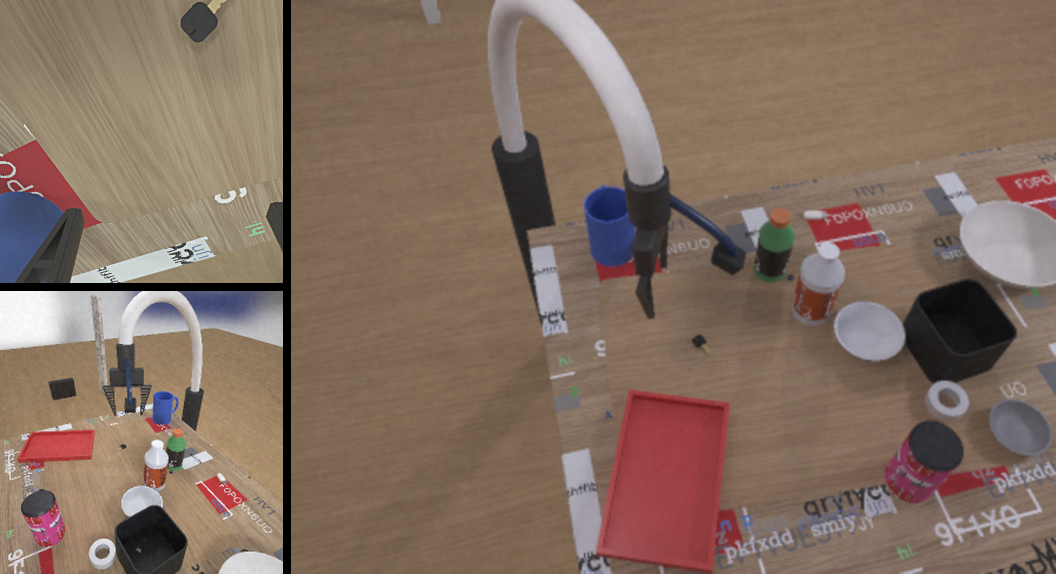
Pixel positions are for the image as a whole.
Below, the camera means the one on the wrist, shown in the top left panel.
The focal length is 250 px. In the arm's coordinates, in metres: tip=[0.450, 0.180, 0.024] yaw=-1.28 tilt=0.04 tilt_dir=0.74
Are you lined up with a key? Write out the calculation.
Key: pixel (205, 14)
Where the gripper would land: (166, 121)
Error right in the image ≈ 0.023 m
Error up in the image ≈ 0.073 m
Image right, in the arm's axes = (cos(yaw), sin(yaw)) = (cos(-1.28), sin(-1.28)) = (0.287, -0.958)
Image up, in the arm's axes = (-sin(yaw), cos(yaw)) = (0.958, 0.287)
Move = error right * image right + error up * image up = 0.023 * (0.287, -0.958) + 0.073 * (0.958, 0.287) = (0.077, -0.001) m
Target = tip + move = (0.450, 0.180) + (0.077, -0.001) = (0.527, 0.179) m
Distance to move = sqrt(0.077^2 + (-0.001)^2) = 0.077 m
Lined up (within 0.02 m)? 0.077 >= 0.02, so no
